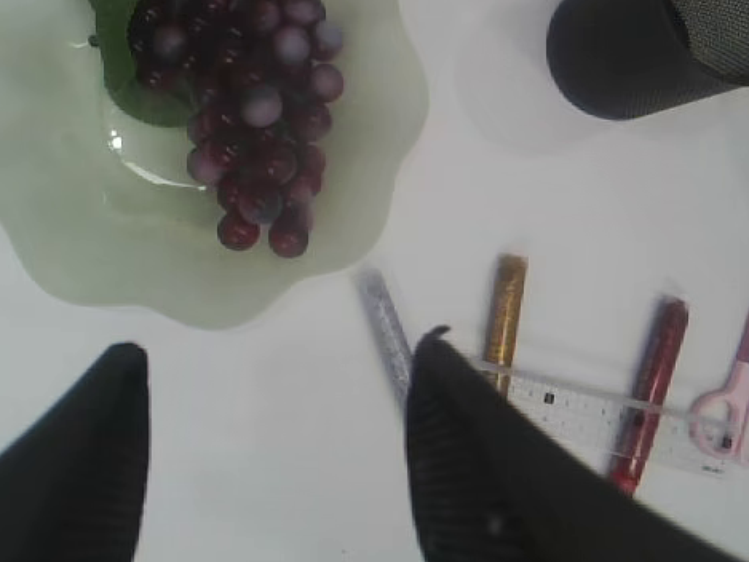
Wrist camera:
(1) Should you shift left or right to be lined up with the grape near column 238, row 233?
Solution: Should be left.
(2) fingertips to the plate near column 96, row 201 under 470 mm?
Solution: yes
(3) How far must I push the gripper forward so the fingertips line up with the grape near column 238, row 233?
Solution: 208 mm along the approach axis.
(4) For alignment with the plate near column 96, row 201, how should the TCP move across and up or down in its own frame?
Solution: The alignment correction needed for the plate near column 96, row 201 in the gripper frame is 87 mm left and 72 mm down.
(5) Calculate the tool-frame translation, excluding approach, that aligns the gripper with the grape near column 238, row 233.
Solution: It's 15 mm left and 66 mm down in the gripper's frame.
